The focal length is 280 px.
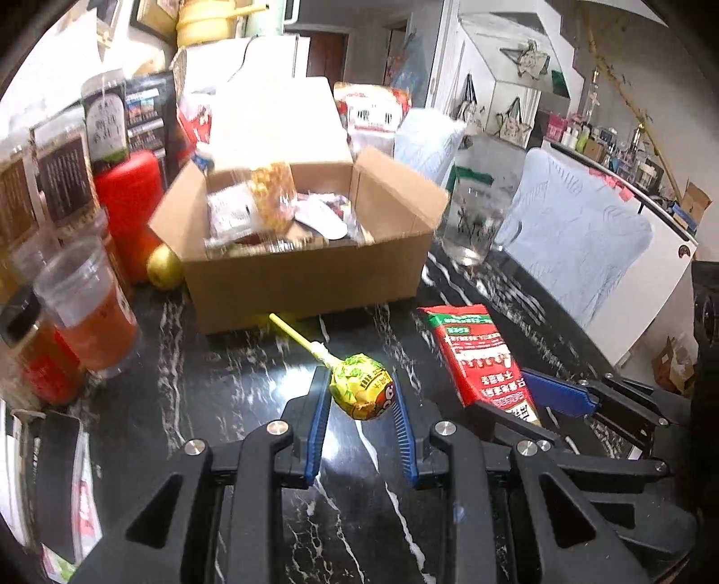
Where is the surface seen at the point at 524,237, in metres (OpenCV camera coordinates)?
(0.471, -0.189, 0.664)

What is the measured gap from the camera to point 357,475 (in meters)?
0.167

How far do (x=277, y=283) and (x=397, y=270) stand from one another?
11.6cm

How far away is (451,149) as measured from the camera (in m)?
0.634

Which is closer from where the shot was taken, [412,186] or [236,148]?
[412,186]

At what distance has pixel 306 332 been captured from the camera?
0.259m

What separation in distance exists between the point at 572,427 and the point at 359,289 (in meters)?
0.270

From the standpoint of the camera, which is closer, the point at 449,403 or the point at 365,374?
the point at 365,374

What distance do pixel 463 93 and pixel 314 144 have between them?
2016mm

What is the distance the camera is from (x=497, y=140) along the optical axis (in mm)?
1863

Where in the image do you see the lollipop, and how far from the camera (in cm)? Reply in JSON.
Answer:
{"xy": [361, 393], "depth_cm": 10.2}

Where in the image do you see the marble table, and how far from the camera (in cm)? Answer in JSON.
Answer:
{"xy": [216, 386], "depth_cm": 20.3}

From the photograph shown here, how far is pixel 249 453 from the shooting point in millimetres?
65

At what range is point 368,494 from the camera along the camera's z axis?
15.7cm

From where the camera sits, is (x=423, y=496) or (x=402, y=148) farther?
(x=402, y=148)

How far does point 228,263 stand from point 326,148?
30.4 cm

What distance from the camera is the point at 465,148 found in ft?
6.383

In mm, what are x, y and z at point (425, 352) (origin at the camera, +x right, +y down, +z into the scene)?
(65, 47, 258)

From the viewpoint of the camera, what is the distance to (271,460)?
2.56 inches

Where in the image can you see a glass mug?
(476, 220)
